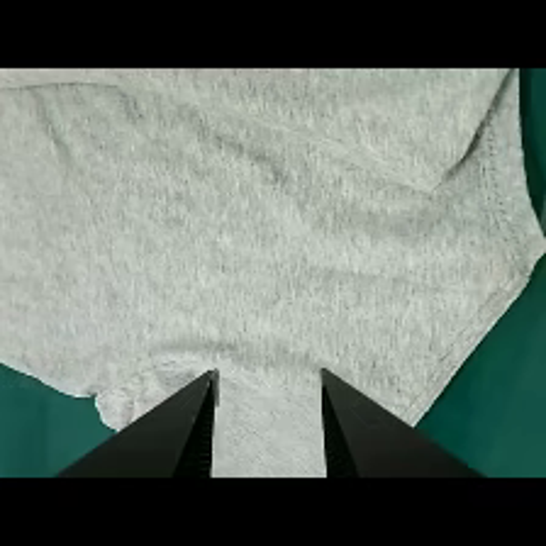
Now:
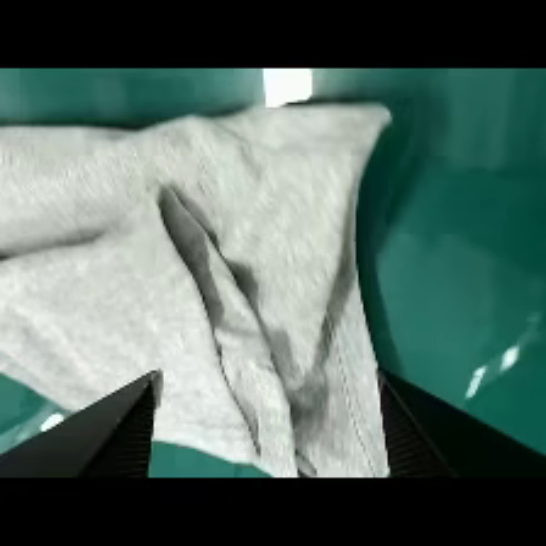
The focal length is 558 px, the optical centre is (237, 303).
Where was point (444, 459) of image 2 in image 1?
on the gripper
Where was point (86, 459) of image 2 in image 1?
on the gripper
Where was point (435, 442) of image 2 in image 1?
on the gripper
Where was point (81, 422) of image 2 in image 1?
on the gripper
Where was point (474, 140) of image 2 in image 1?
out of view
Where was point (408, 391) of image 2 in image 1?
on the gripper
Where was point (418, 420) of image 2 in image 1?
on the gripper
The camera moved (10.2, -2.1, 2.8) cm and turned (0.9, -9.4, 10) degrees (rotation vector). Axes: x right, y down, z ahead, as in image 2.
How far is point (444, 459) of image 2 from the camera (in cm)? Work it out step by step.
In image 1: it moves with the camera, so can't triangulate
Estimated depth ~ 11.9 cm
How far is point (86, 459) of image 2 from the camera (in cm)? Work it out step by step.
In image 1: it moves with the camera, so can't triangulate
Estimated depth ~ 11.5 cm
